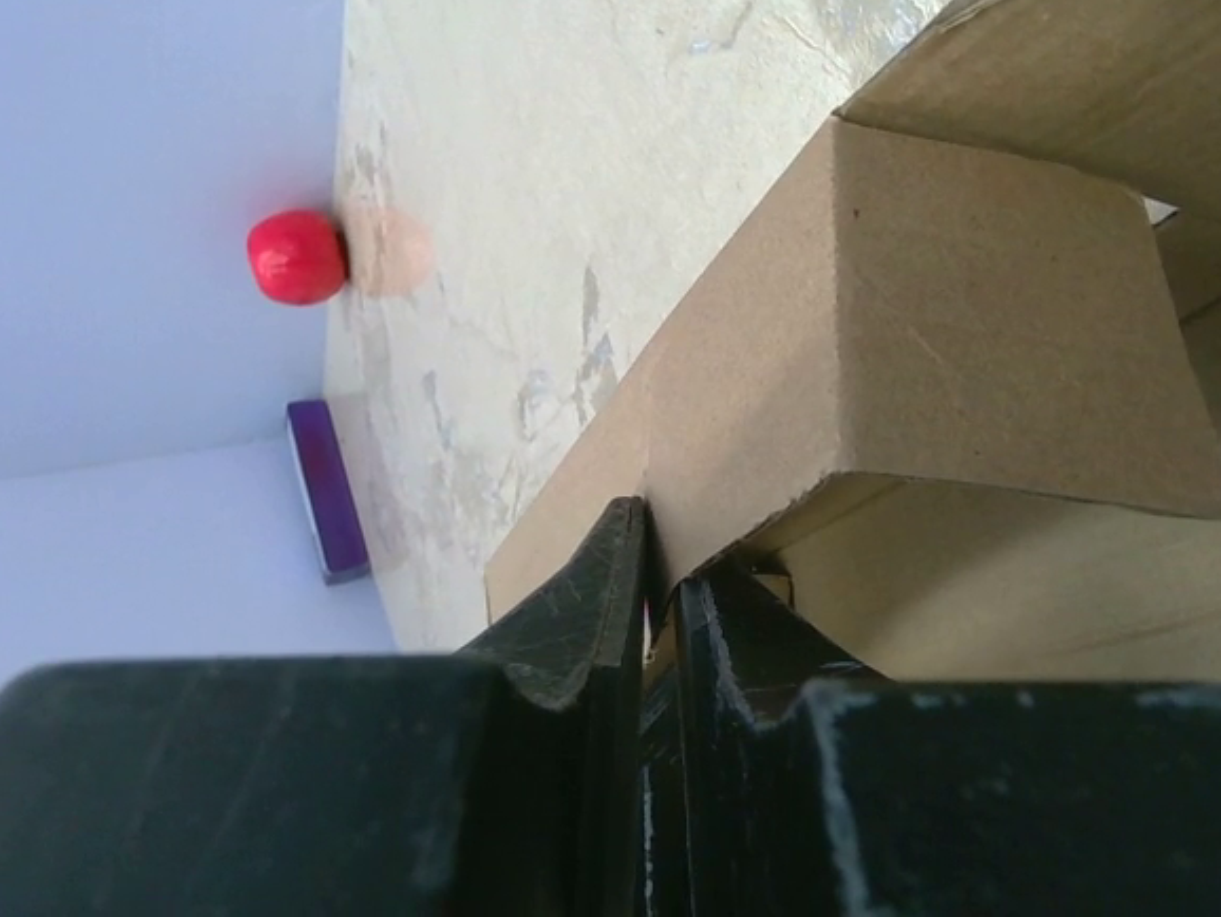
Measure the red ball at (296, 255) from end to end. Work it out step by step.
Real size ≈ 7.1 cm
Edge pixels: (283, 214), (312, 303)
Size in the image = √((312 - 283)² + (303 - 214)²) = 94 px
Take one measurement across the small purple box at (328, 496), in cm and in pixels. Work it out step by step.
Real size ≈ 19.6 cm
Edge pixels: (304, 399), (349, 579)
Size in the image = √((349 - 304)² + (579 - 399)²) = 186 px
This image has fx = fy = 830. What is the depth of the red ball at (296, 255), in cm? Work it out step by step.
Depth = focal length · real size / size in the image = 830 · 7.1 / 94 = 62.7 cm
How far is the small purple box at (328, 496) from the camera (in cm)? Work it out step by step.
Depth = focal length · real size / size in the image = 830 · 19.6 / 186 = 87.5 cm
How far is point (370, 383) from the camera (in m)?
0.689
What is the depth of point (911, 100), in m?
0.102
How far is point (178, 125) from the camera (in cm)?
58.6
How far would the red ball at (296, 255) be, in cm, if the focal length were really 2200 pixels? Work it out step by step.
Depth = focal length · real size / size in the image = 2200 · 7.1 / 94 = 166.2 cm
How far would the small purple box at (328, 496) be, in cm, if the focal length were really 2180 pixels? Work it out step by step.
Depth = focal length · real size / size in the image = 2180 · 19.6 / 186 = 229.7 cm
